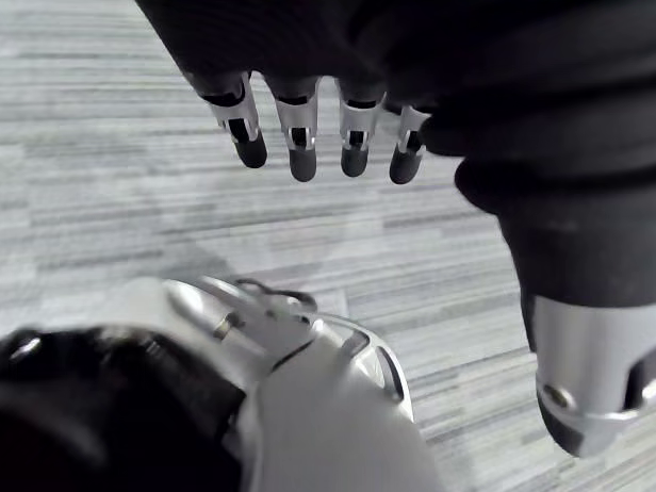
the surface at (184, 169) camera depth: 596 millimetres
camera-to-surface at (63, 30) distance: 589 millimetres
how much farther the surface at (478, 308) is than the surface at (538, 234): 636 millimetres
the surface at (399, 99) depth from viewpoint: 71 millimetres
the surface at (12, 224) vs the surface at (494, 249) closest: the surface at (12, 224)
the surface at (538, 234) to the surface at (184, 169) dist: 628 millimetres
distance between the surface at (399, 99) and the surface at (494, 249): 762 millimetres
